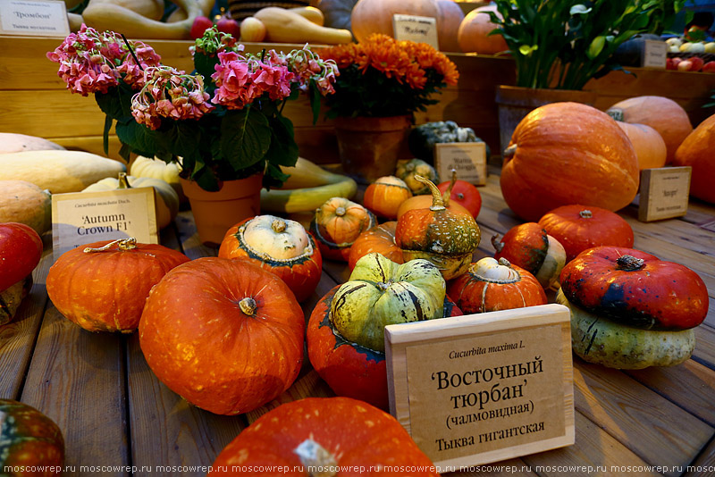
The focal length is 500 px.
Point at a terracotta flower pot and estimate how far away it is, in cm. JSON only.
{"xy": [528, 103], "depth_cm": 131.6}
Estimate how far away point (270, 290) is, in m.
0.622
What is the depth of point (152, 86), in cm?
70.5
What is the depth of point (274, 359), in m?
0.564
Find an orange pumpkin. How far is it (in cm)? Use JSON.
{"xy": [223, 334], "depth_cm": 54.8}
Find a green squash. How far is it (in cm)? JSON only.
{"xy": [624, 341], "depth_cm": 63.0}
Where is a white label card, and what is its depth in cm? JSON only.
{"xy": [103, 217], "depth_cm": 83.5}
